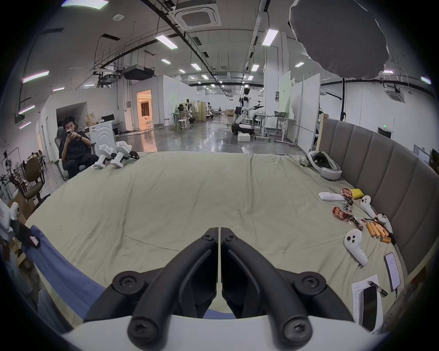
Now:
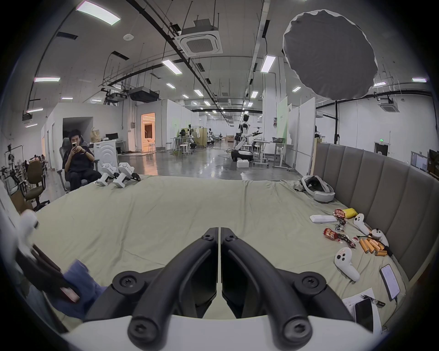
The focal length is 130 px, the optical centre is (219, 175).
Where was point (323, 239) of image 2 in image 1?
[332, 218]
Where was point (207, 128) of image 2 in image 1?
[205, 102]
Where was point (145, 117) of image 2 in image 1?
[141, 95]
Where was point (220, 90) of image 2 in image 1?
[219, 64]
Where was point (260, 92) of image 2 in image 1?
[261, 65]
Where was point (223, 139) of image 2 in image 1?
[222, 113]
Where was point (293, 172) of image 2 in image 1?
[295, 147]
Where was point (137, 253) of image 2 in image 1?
[139, 237]
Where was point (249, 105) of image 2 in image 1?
[249, 78]
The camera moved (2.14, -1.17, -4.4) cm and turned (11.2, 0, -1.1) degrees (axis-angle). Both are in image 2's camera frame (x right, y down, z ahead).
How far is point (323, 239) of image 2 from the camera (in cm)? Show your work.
Same point in image 1: (332, 218)
Lens distortion: too large to triangulate
Depth ≈ 35.2 cm
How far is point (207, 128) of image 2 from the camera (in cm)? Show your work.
Same point in image 1: (205, 102)
Lens distortion: too large to triangulate
Depth ≈ 687.2 cm
